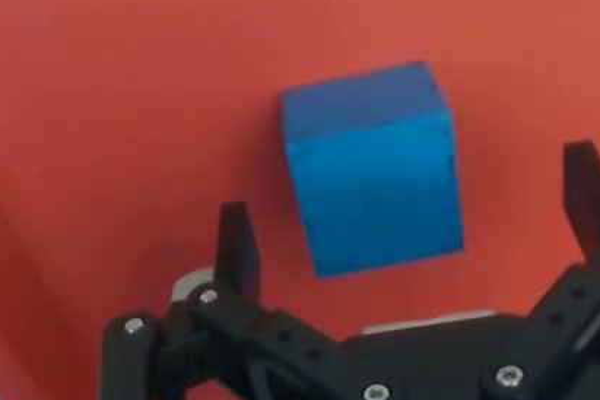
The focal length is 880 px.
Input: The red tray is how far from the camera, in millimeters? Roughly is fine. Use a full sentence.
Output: From the lens, the red tray is about 309 mm away.
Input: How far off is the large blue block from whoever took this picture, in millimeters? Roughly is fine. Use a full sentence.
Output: The distance from the camera to the large blue block is 262 mm.
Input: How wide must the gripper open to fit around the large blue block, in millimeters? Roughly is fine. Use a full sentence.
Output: To fit around the large blue block, the fingers should spread 48 mm.
